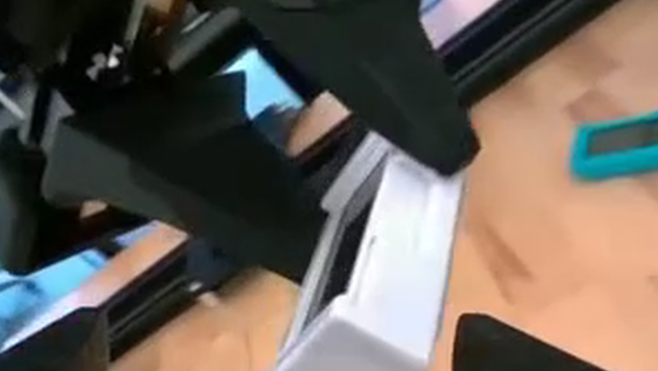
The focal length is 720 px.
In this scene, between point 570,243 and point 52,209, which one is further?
point 570,243

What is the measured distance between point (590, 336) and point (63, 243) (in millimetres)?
288

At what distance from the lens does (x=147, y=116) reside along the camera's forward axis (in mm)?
174

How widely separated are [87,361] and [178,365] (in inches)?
20.89

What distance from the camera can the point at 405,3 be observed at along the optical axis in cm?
14.3

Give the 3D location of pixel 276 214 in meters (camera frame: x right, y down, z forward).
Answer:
(-0.012, 0.006, 0.161)

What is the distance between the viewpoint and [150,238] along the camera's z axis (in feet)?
2.590

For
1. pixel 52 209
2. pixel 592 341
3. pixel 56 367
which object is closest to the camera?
pixel 56 367

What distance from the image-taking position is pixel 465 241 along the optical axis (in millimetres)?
492

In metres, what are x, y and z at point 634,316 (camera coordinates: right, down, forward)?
(0.150, 0.066, 0.384)

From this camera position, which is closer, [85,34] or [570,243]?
[85,34]

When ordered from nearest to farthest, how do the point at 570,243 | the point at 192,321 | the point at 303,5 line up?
the point at 303,5 → the point at 570,243 → the point at 192,321

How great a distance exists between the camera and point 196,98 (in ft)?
0.619

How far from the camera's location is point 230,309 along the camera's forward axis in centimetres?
60.1

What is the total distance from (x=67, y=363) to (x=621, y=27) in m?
0.532

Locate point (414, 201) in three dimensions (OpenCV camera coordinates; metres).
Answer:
(0.014, 0.003, 0.132)

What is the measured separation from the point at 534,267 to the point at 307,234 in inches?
12.31

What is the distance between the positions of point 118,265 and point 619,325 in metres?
0.556

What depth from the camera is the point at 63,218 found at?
20.4 centimetres

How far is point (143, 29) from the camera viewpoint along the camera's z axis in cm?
17.4

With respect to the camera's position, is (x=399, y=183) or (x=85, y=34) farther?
(x=85, y=34)

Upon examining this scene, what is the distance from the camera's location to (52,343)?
8.5cm
